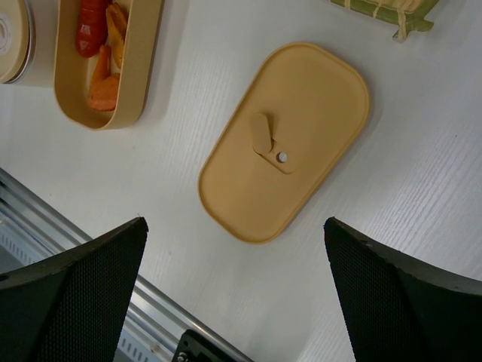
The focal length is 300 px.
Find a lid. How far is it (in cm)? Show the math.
Pixel: (286, 143)
Edge pixels: (224, 229), (338, 58)
Span in pixels = √((338 - 224)² + (229 - 58)²) = 206 px
Actual span ≈ 18.8 cm
Distance = focal length · actual span / span in pixels = 300 · 18.8 / 206 = 27.4 cm
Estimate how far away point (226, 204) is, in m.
0.302
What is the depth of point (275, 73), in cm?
25.6
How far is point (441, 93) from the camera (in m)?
0.213
